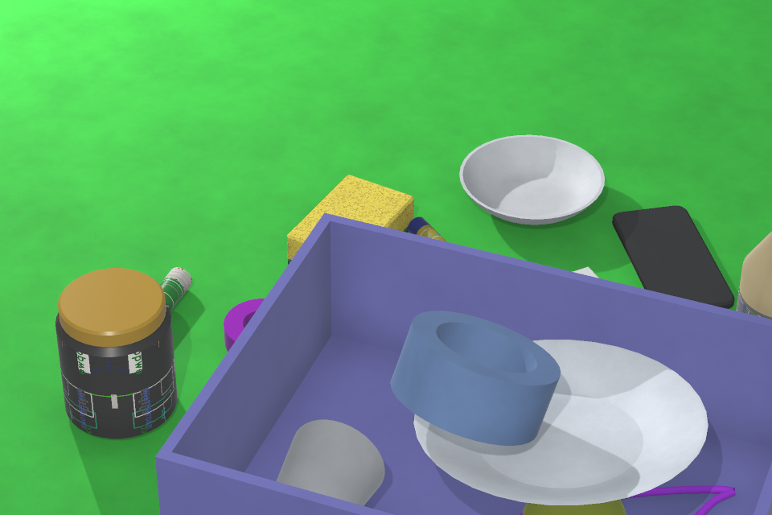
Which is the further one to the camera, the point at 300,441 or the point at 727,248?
the point at 727,248

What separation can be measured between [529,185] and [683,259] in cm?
16.9

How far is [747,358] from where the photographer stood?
60.31 inches

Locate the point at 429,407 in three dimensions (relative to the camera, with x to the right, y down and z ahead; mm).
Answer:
(30, 104, 1417)

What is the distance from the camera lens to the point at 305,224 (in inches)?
68.76

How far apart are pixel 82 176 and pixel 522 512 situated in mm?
571

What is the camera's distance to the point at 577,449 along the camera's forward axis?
4.787 feet

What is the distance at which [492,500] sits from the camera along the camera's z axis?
60.13 inches

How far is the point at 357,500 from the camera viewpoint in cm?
146.8

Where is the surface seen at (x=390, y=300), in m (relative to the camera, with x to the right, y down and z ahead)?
(0.004, 0.034, 1.631)

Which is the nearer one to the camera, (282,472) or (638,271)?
(282,472)

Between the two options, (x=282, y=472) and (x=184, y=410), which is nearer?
(x=282, y=472)

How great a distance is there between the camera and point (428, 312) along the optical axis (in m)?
1.479

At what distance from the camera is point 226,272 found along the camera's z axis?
174.7 centimetres

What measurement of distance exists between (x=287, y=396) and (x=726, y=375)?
1.116 feet

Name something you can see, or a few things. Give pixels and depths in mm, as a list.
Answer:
- jar (116, 353): 1524 mm
- phone (671, 255): 1756 mm

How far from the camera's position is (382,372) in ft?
5.382

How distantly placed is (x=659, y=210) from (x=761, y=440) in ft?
0.986
